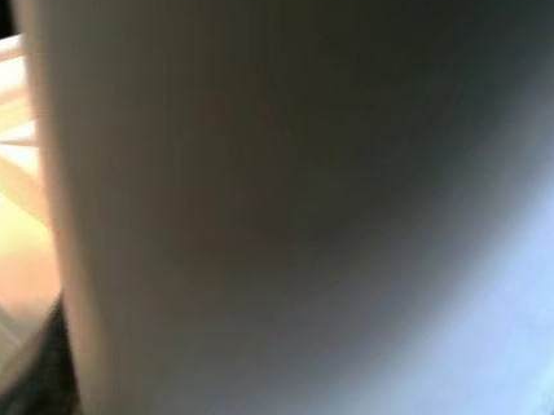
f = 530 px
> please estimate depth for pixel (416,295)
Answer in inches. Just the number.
2.1
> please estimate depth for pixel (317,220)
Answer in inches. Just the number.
2.0
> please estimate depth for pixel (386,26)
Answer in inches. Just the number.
1.7
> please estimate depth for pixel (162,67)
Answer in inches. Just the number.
1.7
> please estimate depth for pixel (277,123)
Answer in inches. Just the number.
1.8
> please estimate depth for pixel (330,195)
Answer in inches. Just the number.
1.9
